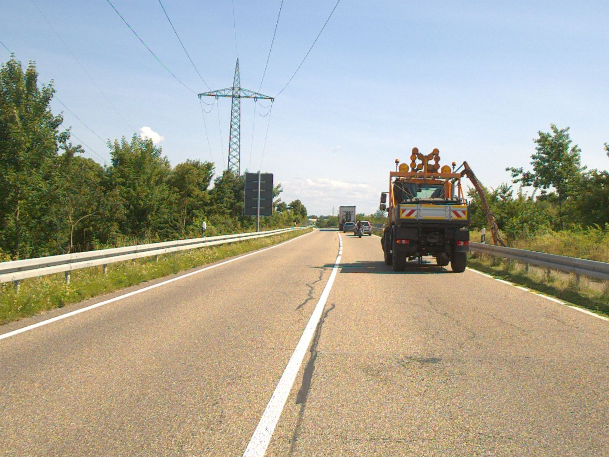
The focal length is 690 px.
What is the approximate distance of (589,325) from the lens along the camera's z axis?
10.3 meters

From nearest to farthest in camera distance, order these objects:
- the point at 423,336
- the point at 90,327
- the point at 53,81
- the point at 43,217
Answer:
the point at 423,336
the point at 90,327
the point at 53,81
the point at 43,217

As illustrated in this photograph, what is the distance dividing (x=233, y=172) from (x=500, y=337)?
56.8 meters

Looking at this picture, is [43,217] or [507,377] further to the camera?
[43,217]

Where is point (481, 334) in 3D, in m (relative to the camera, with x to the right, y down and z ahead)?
(2.41, 1.38, 9.46)

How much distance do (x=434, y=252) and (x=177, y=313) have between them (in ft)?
43.5

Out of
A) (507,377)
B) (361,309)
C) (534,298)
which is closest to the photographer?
(507,377)

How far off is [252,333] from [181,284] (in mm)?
6853

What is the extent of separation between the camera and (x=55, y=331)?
9322 millimetres

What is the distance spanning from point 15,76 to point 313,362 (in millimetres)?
23718

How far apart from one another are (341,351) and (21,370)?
3495 millimetres

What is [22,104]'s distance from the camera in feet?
85.4

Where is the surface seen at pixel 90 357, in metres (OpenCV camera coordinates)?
(-2.35, 1.35, 7.66)

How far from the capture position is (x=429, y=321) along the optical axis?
10.7 meters

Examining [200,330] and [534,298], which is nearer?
[200,330]

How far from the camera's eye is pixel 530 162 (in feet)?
133

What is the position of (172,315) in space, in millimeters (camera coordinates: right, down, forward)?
(-2088, 1302, 10984)

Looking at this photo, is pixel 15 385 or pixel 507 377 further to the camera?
pixel 507 377

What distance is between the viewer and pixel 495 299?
13.8 metres

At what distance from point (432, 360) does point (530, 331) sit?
2.59 meters

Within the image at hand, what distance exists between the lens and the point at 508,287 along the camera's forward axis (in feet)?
52.9

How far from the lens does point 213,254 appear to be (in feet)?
78.1

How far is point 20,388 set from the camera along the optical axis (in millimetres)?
6258
